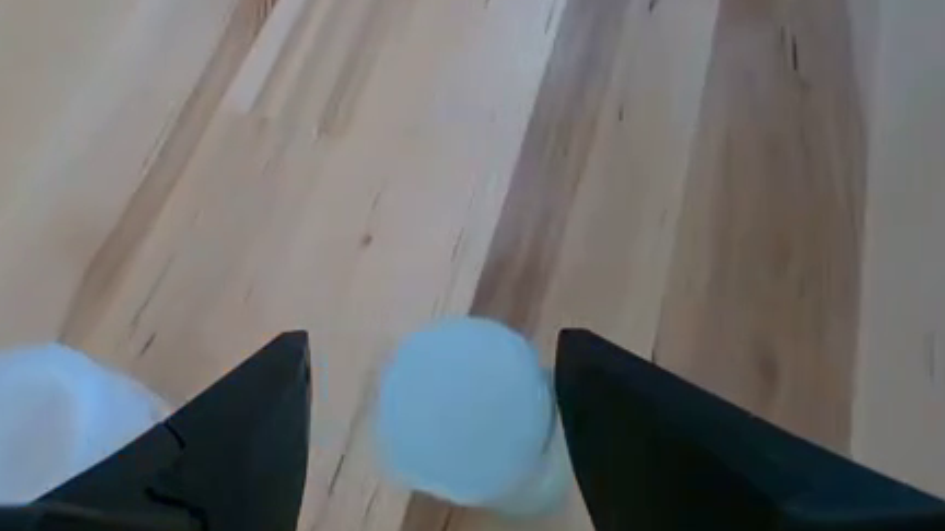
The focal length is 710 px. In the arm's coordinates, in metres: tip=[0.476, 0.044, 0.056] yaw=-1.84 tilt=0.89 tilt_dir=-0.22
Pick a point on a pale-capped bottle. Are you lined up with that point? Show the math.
Pale-capped bottle: at (469, 416)
Where the gripper would land if lowered vertically: (441, 361)
Gap right in the image ≈ 0.003 m
Gap up in the image ≈ -0.008 m
Image right, in the arm's axes = (cos(yaw), sin(yaw)) = (cos(-1.84), sin(-1.84)) = (-0.266, -0.964)
Image up, in the arm's axes = (-sin(yaw), cos(yaw)) = (0.964, -0.266)
Move = gap right × image right + gap up × image up = 0.003 × (-0.266, -0.964) + (-0.008) × (0.964, -0.266) = (-0.009, -0.001) m
Target = tip + move = (0.476, 0.044) + (-0.009, -0.001) = (0.467, 0.043) m
Distance to move = √((-0.009)² + (-0.001)²) = 0.009 m
Lined up (within 0.02 m)? 0.009 < 0.02, so yes
